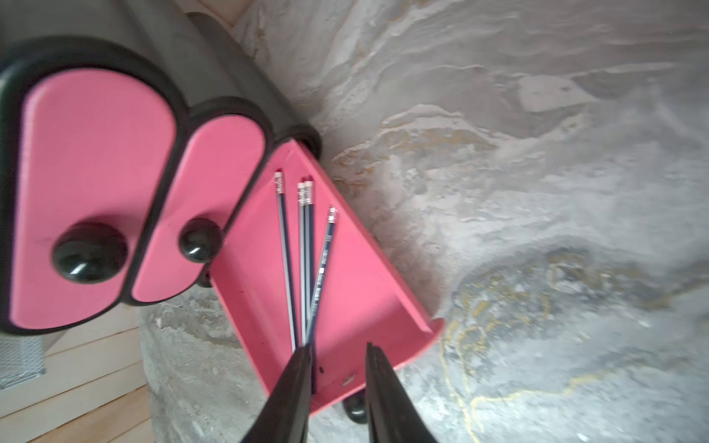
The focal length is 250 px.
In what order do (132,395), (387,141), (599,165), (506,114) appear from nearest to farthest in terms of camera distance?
(599,165), (506,114), (387,141), (132,395)

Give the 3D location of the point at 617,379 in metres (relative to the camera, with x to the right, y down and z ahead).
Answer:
(0.151, 0.082, 0.135)

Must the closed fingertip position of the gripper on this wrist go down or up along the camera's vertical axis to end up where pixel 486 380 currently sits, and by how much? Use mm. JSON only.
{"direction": "down", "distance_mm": 53}

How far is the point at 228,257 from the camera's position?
0.958 ft

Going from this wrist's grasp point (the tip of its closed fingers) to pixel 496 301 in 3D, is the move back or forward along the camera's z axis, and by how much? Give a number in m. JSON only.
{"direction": "forward", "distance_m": 0.069}

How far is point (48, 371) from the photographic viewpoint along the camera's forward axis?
0.442 meters

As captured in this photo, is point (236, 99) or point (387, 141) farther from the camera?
point (387, 141)

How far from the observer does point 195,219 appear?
0.600 ft

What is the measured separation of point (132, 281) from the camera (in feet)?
0.614

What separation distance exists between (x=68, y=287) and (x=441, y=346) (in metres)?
0.253

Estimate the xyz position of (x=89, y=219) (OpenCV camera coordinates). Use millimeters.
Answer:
(-135, 0, 133)

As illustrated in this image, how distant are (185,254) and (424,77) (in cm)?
21.1

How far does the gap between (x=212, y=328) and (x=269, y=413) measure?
1.169 feet

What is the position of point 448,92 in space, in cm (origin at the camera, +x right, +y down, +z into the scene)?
(7.7, -8.4, 17.6)

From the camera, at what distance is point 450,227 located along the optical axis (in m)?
0.179

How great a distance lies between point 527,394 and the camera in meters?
0.157

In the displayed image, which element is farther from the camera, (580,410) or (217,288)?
(217,288)

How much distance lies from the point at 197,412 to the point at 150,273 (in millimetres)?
320

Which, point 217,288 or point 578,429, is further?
point 217,288

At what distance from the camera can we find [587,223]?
139 mm

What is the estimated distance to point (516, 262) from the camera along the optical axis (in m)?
0.158

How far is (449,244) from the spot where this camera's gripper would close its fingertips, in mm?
120

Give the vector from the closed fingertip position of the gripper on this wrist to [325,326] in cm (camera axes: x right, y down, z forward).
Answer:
(-1.5, 4.5, 13.8)

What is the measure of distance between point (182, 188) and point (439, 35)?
203 millimetres

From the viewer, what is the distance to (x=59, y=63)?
8.8 cm

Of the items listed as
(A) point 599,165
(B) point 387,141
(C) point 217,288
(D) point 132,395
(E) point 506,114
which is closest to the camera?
(A) point 599,165

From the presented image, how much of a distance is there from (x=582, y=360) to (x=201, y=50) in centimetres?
30.3
